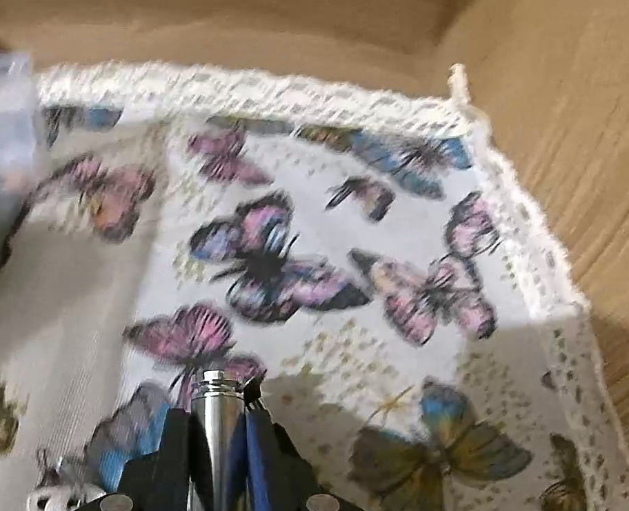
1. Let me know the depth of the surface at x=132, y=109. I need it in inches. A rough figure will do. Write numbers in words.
Ten inches
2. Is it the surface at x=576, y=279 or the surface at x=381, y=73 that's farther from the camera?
The surface at x=381, y=73
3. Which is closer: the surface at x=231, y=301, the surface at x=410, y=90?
The surface at x=231, y=301
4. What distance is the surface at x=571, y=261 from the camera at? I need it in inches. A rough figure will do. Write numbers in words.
Seven inches
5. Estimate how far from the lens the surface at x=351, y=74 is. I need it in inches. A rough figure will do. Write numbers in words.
Fourteen inches
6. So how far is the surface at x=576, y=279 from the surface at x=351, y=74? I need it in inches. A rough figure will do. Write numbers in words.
Ten inches
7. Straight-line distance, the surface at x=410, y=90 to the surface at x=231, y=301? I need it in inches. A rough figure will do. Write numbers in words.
Eleven inches
